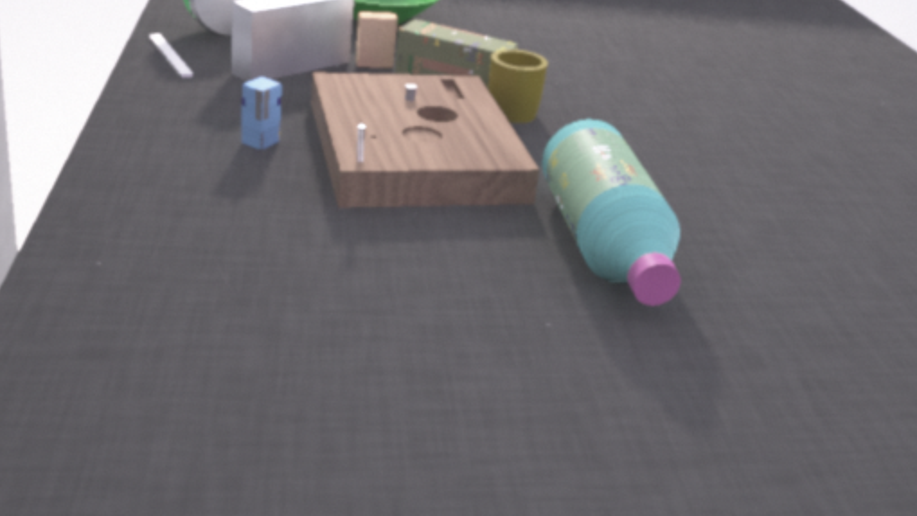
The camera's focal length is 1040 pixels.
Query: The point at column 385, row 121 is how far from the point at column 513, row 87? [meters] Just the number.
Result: 0.136
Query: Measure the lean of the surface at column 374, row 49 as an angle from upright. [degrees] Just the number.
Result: 0
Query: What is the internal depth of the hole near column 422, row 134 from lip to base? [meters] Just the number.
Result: 0.003
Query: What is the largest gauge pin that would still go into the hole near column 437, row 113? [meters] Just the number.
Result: 0.034
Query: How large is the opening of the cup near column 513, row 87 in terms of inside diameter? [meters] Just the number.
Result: 0.041
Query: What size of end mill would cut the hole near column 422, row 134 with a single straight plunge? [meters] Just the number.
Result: 0.032
